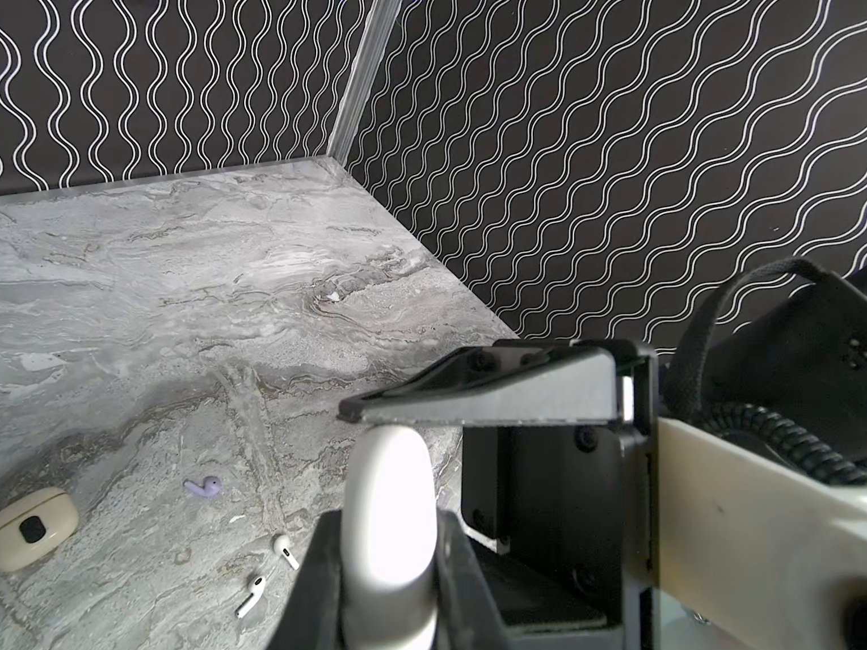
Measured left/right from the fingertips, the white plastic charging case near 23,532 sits 11.0 inches left.
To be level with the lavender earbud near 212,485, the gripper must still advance 8.2 inches.
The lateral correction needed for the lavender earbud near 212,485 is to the left.
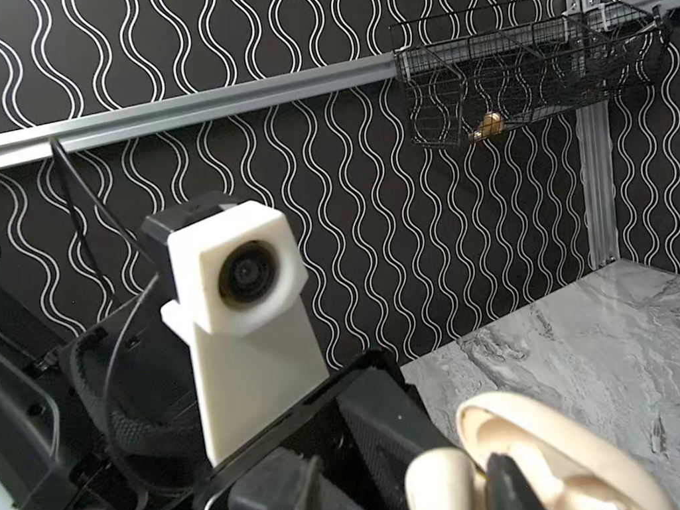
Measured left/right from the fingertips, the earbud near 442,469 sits 0.4 inches right.
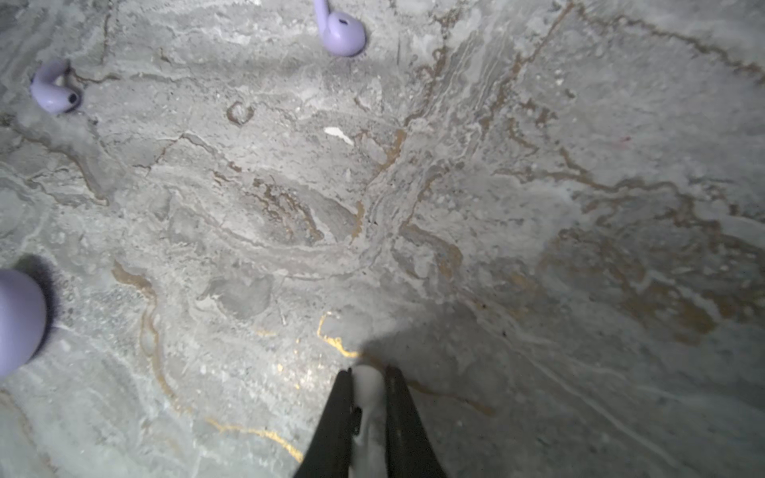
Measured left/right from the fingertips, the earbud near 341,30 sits 0.3 inches left.
